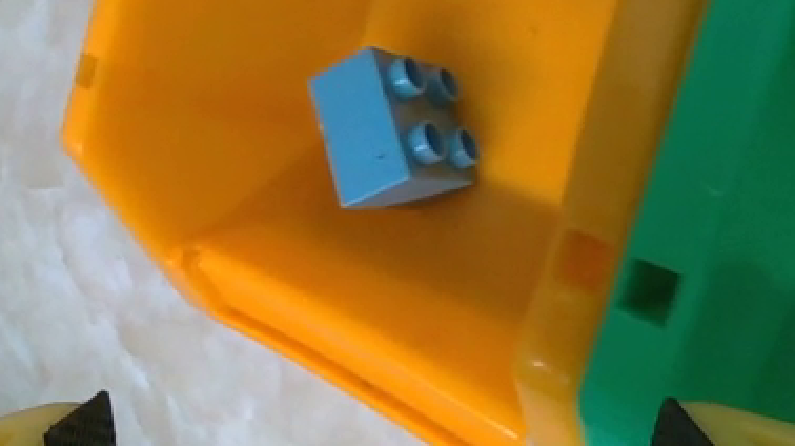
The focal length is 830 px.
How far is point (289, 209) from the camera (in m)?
0.215
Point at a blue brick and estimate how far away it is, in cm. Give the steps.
Location: (371, 102)
Opposite edges: (374, 49), (413, 199)
Size in the image = √((413 - 374)² + (199 - 49)²) = 155 px
Physical size ≈ 3.5 cm
Depth = focal length × physical size / size in the image = 830 × 3.5 / 155 = 18.7 cm
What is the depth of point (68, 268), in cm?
29.9
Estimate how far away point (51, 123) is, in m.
0.315
